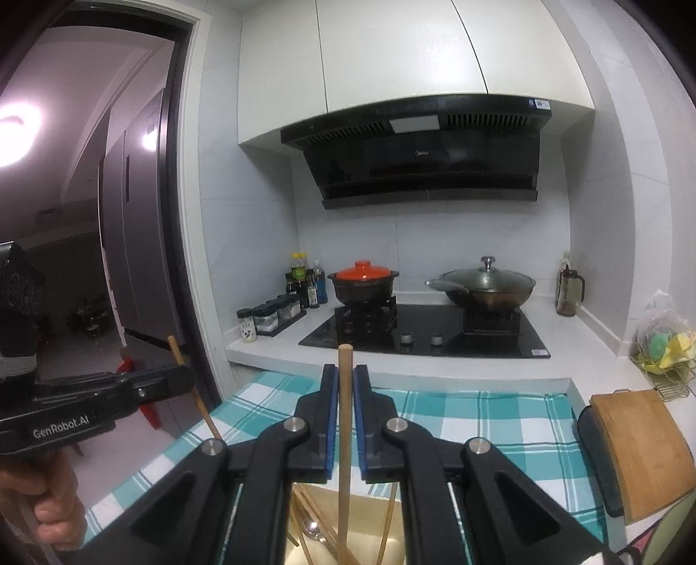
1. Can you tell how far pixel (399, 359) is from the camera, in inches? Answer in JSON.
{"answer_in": 26.6}
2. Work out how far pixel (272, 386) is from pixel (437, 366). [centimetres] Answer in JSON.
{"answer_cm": 43.9}
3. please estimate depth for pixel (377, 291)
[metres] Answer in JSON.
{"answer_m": 0.867}
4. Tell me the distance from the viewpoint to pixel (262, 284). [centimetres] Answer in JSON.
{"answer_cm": 102.1}
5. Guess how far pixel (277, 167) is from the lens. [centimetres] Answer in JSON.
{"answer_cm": 107.0}
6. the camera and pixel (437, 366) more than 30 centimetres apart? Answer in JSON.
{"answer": true}
